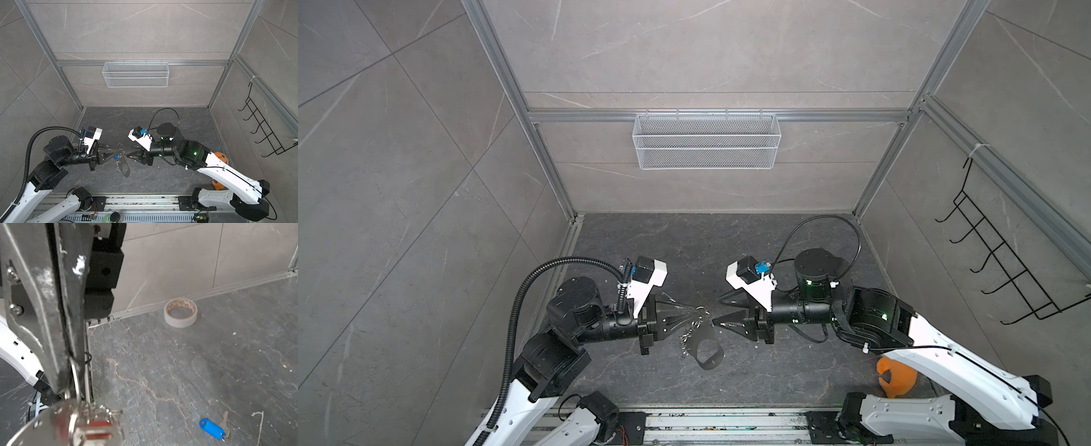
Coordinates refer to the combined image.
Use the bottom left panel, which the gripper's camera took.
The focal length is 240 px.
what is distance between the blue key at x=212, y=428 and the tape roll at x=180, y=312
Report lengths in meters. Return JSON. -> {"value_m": 0.321}
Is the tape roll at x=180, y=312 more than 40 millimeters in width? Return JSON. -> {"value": true}
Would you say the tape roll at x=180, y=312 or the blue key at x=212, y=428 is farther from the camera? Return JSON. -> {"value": "tape roll"}
